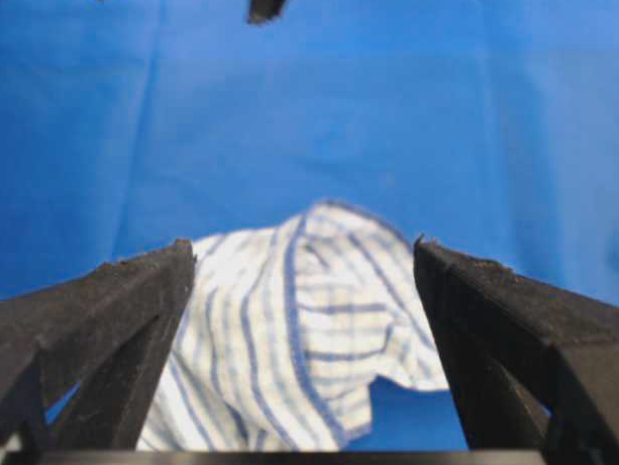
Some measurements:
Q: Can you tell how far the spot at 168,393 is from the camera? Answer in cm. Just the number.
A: 37.1
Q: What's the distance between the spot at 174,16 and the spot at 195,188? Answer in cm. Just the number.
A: 17.4
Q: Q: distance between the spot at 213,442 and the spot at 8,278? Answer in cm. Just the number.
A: 18.4
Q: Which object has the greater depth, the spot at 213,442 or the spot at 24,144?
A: spot at 24,144
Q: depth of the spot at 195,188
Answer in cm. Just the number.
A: 45.5
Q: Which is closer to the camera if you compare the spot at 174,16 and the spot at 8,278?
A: spot at 8,278
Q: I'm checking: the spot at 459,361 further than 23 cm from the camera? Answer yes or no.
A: no
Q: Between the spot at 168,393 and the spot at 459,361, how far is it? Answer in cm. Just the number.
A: 26.9
